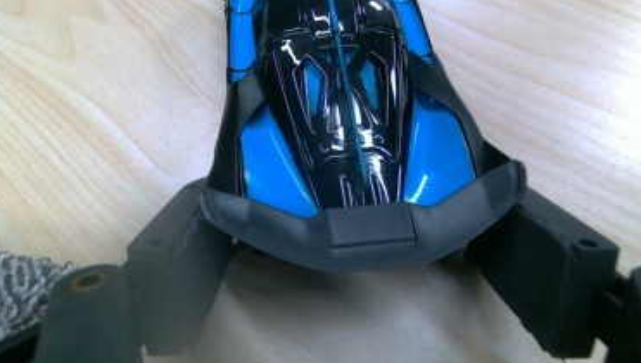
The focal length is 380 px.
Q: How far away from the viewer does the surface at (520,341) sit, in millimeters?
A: approximately 94 mm
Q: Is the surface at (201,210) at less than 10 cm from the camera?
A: yes
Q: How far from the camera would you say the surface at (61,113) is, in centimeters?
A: approximately 13.1 cm
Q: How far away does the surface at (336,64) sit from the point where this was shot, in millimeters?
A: approximately 83 mm
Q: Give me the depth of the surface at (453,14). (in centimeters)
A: approximately 15.6 cm
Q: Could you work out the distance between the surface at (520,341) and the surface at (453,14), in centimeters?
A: approximately 12.6 cm
